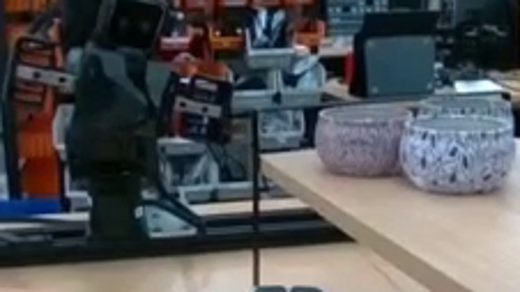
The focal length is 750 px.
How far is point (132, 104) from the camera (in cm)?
56.4
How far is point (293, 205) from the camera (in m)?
0.859
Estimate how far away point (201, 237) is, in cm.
77.6
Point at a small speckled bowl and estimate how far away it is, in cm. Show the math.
Pixel: (454, 148)
Edge pixels: (401, 156), (514, 156)
Apparent size = 514 − 401 = 113 px
Physical size ≈ 6.1 cm
Distance = focal length × physical size ÷ apparent size = 750 × 6.1 ÷ 113 = 40.5 cm
